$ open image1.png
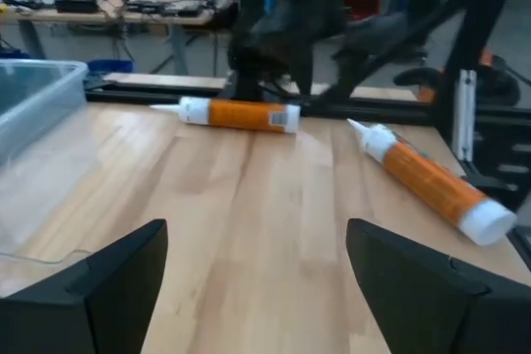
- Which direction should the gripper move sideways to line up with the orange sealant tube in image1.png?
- right
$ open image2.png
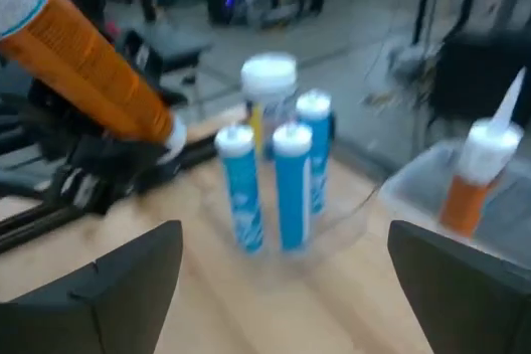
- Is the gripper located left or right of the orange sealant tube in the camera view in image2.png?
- right
